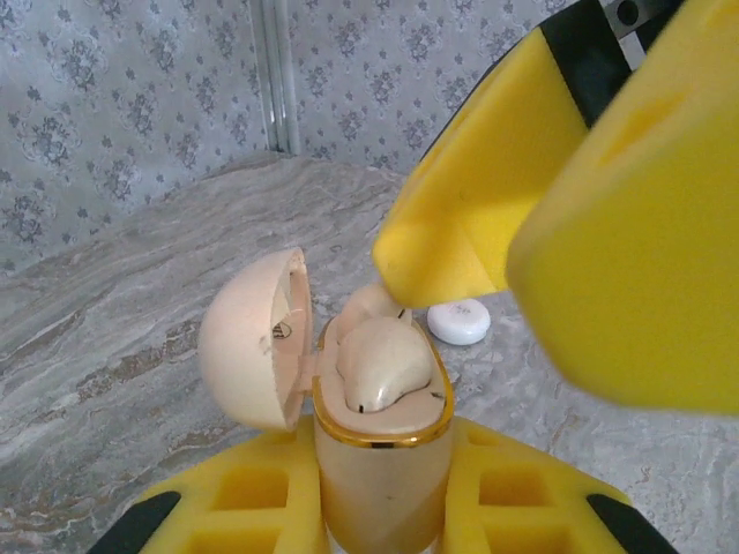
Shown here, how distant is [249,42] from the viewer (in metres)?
0.700

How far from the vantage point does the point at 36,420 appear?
295mm

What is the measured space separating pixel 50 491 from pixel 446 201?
0.290 meters

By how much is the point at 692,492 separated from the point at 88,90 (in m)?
0.639

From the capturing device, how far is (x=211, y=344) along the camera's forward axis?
6.2 cm

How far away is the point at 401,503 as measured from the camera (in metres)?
0.062

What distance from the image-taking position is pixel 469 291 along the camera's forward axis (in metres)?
0.096

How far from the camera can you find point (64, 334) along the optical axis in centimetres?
36.5

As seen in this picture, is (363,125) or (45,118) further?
(363,125)

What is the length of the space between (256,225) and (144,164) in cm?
19.0

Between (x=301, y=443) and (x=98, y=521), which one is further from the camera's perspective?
(x=98, y=521)

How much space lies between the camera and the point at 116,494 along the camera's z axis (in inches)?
9.94

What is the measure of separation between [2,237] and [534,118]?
1.760 ft

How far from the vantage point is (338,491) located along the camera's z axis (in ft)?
0.210

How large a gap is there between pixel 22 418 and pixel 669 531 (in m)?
0.394

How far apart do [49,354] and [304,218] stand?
284 millimetres

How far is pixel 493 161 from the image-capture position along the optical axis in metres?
0.095

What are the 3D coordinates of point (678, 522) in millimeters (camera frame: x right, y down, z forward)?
(162, 131, 240)

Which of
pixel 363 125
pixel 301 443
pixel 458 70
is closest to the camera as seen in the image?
pixel 301 443

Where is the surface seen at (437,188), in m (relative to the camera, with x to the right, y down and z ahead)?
(0.013, -0.018, 0.093)

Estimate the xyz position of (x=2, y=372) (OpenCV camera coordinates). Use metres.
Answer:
(-0.275, 0.070, 0.331)

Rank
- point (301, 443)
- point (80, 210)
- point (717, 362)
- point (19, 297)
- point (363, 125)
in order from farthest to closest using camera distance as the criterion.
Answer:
point (363, 125), point (80, 210), point (19, 297), point (301, 443), point (717, 362)

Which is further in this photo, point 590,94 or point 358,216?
point 358,216
